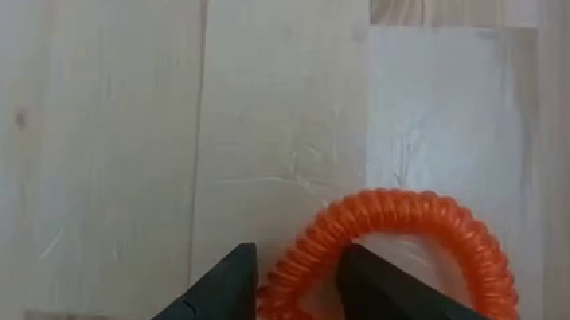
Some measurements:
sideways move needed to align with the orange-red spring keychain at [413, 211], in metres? right 0.022
